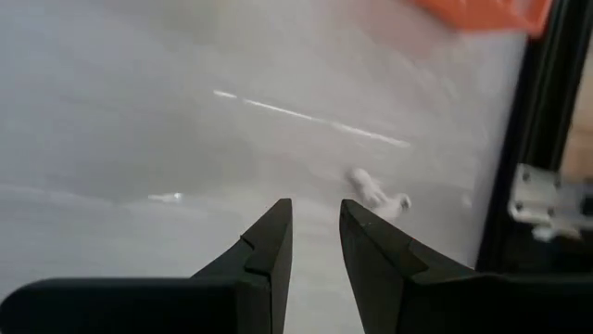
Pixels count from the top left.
Operator: Between pixel [457, 318] and the white trinket located at [379, 196], what's the distance?
Robot: Around 20.6 centimetres, point to point.
Operator: Please estimate how far pixel [86, 141] lies from pixel [419, 90].
Robot: About 24.7 centimetres apart.
Operator: What's the camera depth reading for pixel [86, 141]?
Robot: I'd say 17.4 centimetres.
Operator: Can you measure pixel [434, 203] to pixel [271, 149]?
Robot: Looks like 16.4 centimetres.
Operator: quick check: pixel [114, 195] or the white trinket located at [379, 196] closer to cam?
Robot: Looks like pixel [114, 195].
